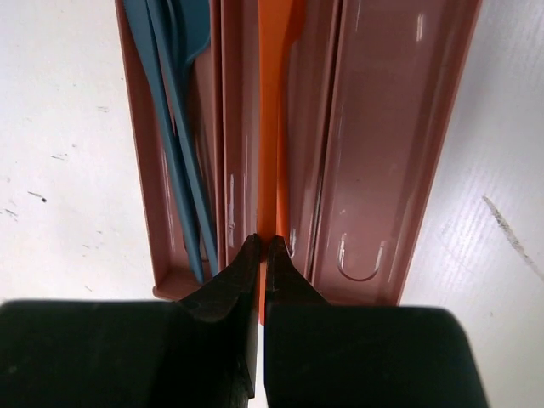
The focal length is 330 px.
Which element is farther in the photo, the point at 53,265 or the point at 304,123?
the point at 53,265

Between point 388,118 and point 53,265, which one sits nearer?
point 388,118

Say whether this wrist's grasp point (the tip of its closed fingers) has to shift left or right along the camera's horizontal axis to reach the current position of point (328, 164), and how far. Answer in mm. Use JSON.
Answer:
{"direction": "right", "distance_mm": 30}

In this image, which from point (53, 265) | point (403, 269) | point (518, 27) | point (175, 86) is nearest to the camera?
point (518, 27)

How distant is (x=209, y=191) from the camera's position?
0.186 meters

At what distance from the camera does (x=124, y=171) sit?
206 millimetres

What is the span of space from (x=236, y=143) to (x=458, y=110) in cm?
10.3

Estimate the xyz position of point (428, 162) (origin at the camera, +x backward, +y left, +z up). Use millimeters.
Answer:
(-151, -68, 18)

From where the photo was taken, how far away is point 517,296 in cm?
17.4

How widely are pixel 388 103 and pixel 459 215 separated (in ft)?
0.219

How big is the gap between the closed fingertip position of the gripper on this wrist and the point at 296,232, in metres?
0.042

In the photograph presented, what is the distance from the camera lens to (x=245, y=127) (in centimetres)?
16.8

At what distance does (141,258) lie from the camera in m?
0.236

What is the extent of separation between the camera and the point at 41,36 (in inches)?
7.10

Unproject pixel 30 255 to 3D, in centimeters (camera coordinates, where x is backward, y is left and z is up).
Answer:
(-27.3, 20.6, -4.5)

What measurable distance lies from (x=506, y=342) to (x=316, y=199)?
0.138m

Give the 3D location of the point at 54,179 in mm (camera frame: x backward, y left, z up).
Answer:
(-226, 154, 15)

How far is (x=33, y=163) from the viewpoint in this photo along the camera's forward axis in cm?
22.4

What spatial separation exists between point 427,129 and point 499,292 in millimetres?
100

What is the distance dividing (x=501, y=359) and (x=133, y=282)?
250 mm

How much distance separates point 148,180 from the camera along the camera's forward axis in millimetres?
185

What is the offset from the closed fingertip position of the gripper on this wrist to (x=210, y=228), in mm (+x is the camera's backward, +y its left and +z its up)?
(-42, 34, 4)

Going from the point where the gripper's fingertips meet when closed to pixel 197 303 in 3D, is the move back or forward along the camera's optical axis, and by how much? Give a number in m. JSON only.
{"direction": "back", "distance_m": 0.074}

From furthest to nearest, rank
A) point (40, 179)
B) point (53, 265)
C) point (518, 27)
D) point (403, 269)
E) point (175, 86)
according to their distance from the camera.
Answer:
point (53, 265) → point (40, 179) → point (403, 269) → point (175, 86) → point (518, 27)

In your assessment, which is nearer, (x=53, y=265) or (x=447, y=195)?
(x=447, y=195)

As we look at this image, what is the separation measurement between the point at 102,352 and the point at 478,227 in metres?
0.175

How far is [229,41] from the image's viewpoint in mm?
140
